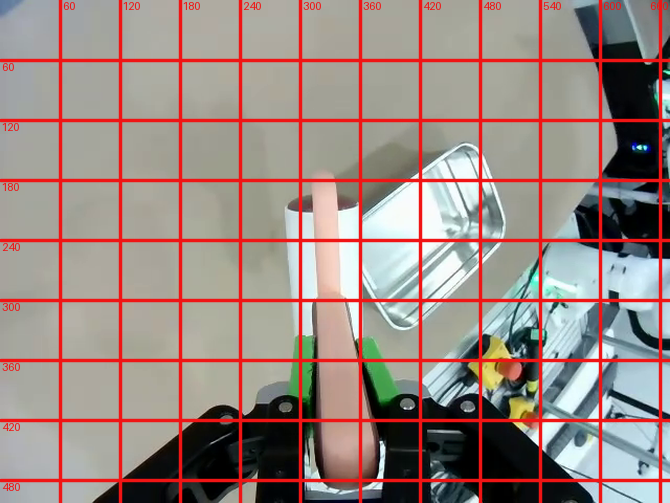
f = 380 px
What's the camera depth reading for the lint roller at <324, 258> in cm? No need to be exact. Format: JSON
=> {"answer_cm": 18}
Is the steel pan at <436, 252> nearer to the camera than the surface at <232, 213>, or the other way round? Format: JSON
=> {"answer": "surface at <232, 213>"}
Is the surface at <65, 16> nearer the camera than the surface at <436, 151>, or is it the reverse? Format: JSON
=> {"answer": "surface at <65, 16>"}
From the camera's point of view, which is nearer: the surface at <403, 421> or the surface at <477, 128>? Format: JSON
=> {"answer": "surface at <403, 421>"}
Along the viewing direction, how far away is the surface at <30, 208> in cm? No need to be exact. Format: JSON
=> {"answer_cm": 25}
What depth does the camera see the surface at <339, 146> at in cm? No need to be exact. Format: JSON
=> {"answer_cm": 36}
